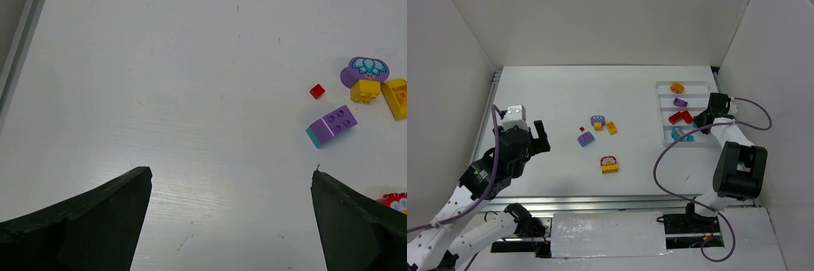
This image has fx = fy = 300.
### Should the end effector go left or right so it's aligned with the unsorted legos located at (x=332, y=124)?
right

### How much approach distance remains between the fingertips and the unsorted legos located at (x=332, y=124)? Roughly is fine.
19 centimetres

